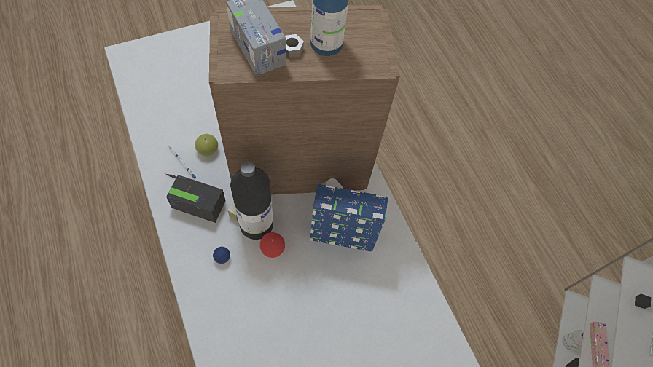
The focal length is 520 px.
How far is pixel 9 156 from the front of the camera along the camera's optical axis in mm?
2362

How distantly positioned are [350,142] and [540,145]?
1.70 m

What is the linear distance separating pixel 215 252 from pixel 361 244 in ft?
1.20

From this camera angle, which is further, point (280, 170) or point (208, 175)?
point (208, 175)

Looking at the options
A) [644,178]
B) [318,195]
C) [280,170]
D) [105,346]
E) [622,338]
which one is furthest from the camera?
[644,178]

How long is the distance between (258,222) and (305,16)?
490 millimetres

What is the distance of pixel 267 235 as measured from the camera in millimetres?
1297

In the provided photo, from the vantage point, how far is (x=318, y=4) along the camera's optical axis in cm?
90.7

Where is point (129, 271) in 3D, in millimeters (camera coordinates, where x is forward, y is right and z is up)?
(2154, -817, -367)

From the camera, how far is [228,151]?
1.19 metres

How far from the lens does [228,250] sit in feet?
4.25

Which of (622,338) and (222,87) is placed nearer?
(222,87)

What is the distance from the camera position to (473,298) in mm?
2191

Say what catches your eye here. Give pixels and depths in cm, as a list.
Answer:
- bottle [252, 200]: 113.9 cm
- nut [296, 42]: 101.1 cm
- box [347, 217]: 118.3 cm

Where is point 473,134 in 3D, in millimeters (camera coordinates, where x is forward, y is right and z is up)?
(2568, 725, 243)

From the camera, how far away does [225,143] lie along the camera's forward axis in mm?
1163

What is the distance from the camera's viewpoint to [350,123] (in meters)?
1.13

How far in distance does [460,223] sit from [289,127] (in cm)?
143.8
